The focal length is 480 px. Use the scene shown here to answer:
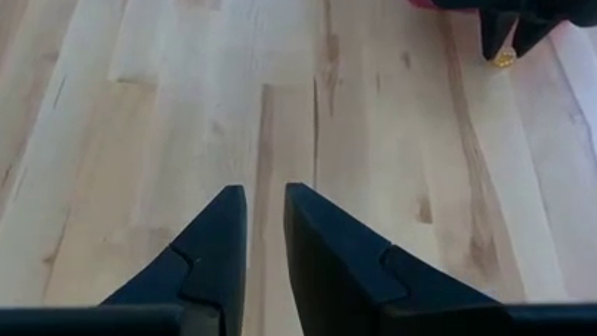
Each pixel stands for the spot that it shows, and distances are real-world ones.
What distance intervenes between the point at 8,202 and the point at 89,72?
0.410 ft

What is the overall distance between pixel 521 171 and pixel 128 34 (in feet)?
1.131

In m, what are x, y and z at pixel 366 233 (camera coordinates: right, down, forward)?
(0.011, 0.011, 0.084)

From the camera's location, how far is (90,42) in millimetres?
393

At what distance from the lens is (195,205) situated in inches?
13.62

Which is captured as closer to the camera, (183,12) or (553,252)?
(553,252)

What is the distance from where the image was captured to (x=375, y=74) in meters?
0.430

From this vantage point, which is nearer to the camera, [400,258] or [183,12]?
[400,258]

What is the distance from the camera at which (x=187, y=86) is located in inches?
15.38

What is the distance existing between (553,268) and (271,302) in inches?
7.99

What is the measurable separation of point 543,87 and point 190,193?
32.4cm

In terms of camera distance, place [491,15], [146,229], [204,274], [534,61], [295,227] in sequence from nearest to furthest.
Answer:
1. [204,274]
2. [295,227]
3. [146,229]
4. [491,15]
5. [534,61]

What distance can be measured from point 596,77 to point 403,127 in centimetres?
19.8

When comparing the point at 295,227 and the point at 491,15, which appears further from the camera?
the point at 491,15

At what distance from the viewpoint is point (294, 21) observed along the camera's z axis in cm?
44.3

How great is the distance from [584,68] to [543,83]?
1.94 inches

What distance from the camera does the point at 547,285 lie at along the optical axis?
0.369 meters

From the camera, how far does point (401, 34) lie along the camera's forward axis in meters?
0.456

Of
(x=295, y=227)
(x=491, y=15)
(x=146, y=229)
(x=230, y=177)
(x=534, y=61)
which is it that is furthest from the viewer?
(x=534, y=61)

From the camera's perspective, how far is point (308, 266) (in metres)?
0.089

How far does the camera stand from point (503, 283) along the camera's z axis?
36.3 centimetres

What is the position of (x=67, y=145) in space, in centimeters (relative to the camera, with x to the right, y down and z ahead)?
(-17.7, -1.7, 34.8)

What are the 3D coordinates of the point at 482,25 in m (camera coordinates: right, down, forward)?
(0.156, -0.123, 0.430)
